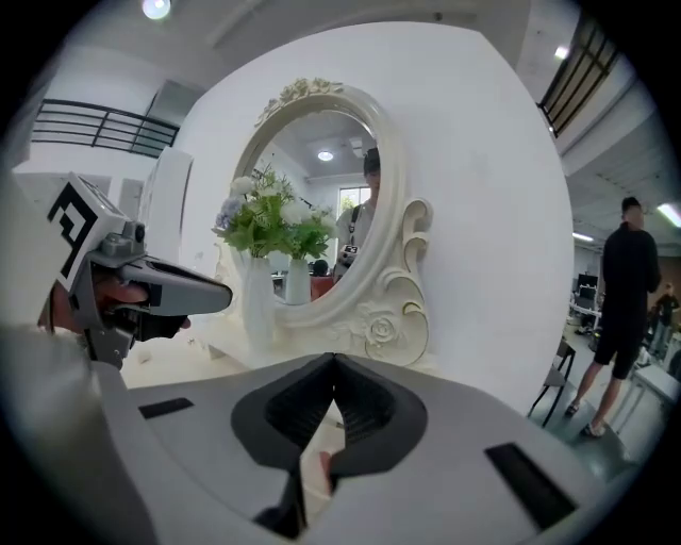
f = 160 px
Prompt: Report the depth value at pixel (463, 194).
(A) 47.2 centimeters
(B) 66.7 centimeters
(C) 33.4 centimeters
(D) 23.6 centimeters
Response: D

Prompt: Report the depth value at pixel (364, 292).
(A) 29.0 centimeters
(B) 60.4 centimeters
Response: A

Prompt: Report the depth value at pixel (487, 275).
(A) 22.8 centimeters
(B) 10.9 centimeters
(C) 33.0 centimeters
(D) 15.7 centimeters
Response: A

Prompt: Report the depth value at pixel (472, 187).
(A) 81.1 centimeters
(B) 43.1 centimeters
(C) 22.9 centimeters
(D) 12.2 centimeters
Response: C

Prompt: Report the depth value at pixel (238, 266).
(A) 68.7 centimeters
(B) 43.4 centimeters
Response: B

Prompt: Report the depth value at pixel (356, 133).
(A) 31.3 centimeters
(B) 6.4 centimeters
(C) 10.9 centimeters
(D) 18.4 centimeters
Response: A

